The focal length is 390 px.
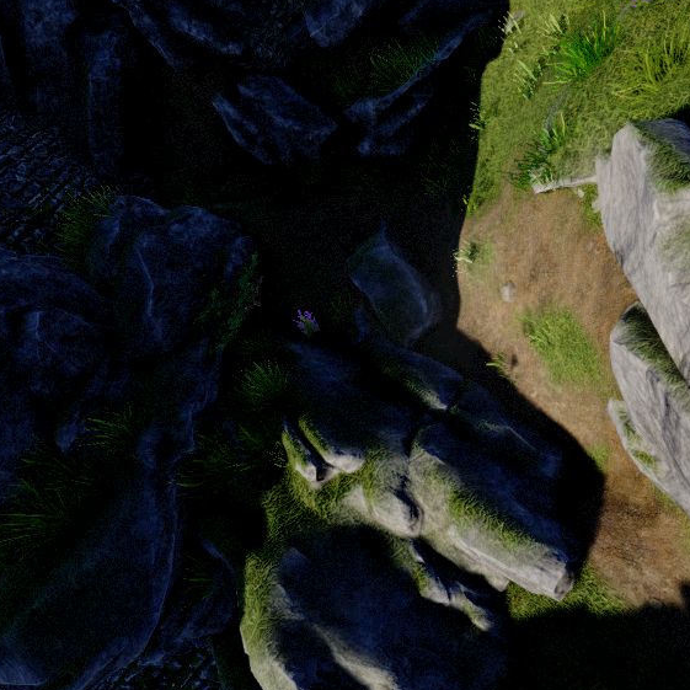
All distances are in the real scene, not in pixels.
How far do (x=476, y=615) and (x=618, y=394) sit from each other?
3385 millimetres

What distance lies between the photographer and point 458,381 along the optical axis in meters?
6.91

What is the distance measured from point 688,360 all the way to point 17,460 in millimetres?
9698

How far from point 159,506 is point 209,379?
93.1 inches

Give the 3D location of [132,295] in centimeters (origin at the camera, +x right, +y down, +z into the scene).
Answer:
(-443, -103, 839)

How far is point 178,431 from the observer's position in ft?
22.5

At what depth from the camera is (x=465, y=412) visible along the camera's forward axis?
20.3 feet

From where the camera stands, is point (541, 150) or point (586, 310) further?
point (541, 150)

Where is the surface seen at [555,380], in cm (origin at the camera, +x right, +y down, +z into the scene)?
(327, 55, 598)

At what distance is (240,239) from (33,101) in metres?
10.9

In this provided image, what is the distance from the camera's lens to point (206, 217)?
33.4 ft

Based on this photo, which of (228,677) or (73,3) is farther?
(73,3)

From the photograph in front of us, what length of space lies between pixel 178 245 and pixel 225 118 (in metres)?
5.74

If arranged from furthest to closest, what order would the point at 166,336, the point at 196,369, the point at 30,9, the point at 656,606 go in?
the point at 30,9, the point at 166,336, the point at 196,369, the point at 656,606

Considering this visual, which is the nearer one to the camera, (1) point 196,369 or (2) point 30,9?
(1) point 196,369

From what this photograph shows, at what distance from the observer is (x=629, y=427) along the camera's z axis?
4.52 metres

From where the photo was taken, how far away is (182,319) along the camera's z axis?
8.59 m

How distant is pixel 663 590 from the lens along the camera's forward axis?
4.19 meters

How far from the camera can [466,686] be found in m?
4.81

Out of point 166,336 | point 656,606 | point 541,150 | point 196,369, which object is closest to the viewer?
point 656,606

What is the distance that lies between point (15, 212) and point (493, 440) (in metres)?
14.4

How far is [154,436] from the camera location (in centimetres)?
682

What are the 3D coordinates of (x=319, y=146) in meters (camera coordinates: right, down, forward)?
(-0.72, -5.60, 11.11)
